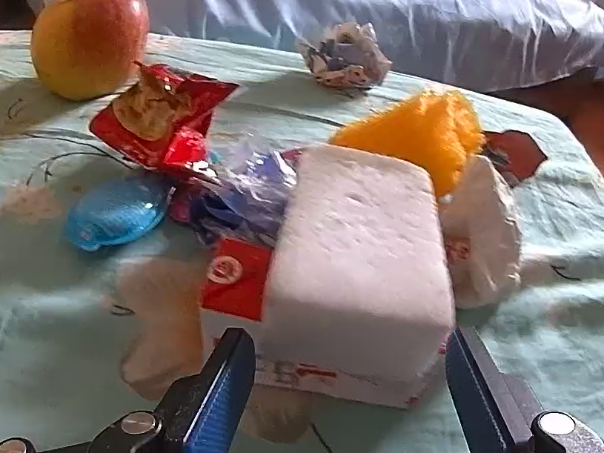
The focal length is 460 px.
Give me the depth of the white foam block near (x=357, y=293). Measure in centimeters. around 11.8 centimeters
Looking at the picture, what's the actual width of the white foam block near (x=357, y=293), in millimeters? around 49 millimeters
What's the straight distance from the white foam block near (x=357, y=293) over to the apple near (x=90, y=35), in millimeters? around 256 millimeters
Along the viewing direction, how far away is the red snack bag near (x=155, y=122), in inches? around 8.7 inches
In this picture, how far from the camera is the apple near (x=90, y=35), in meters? around 0.248 meters
